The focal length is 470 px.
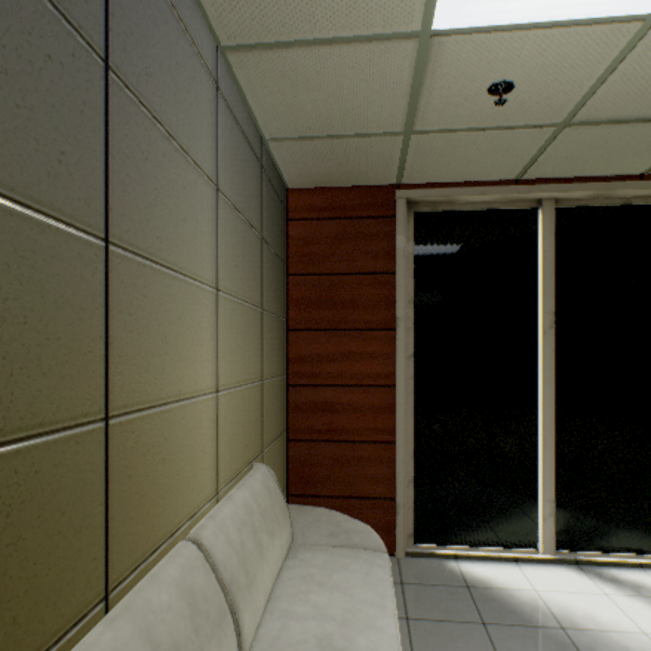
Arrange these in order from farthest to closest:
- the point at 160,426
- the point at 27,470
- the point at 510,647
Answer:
the point at 510,647 → the point at 160,426 → the point at 27,470

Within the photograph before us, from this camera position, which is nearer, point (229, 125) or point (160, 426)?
point (160, 426)

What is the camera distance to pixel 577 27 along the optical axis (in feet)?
7.55

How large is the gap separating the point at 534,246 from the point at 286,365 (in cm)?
246

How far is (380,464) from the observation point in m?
4.17

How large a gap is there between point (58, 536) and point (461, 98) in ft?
9.65

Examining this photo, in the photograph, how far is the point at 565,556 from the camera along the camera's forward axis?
4.02 meters

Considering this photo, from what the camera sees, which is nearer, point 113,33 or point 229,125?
point 113,33

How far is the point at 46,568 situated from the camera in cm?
104

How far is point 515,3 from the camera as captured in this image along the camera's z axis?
214cm

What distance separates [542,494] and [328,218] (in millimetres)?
3097

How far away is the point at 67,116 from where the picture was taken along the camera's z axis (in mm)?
1183

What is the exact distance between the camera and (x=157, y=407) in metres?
1.64

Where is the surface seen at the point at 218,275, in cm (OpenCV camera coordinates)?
(-53, -24, 236)

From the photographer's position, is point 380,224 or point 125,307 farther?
point 380,224

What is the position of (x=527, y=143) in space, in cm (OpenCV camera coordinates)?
(143, -128, 350)

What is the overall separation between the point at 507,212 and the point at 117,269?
3.84m

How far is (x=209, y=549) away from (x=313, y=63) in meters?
2.36

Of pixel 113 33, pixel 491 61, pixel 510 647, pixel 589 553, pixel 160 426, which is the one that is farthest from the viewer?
pixel 589 553

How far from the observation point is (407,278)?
4.42 m

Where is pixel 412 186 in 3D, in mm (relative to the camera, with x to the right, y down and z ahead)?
(767, -1216, 4305)

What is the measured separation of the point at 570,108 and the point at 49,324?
317 cm

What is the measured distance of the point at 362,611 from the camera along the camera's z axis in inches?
81.8
